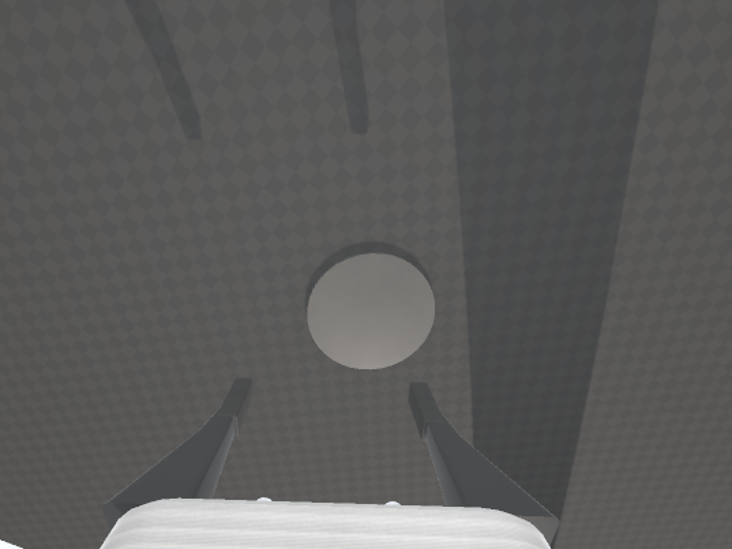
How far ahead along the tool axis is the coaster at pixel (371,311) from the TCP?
6.7 centimeters

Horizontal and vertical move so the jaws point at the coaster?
Right 2.7 centimeters, up 1.6 centimeters

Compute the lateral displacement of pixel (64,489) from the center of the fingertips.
Left 25.0 centimeters

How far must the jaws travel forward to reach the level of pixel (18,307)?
6.5 centimeters

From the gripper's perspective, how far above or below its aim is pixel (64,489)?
Down 17.0 centimeters

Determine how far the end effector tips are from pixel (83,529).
34.6 centimeters

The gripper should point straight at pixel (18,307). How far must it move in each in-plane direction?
Left 22.0 centimeters, up 1.7 centimeters

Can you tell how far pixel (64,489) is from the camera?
29.3 centimeters

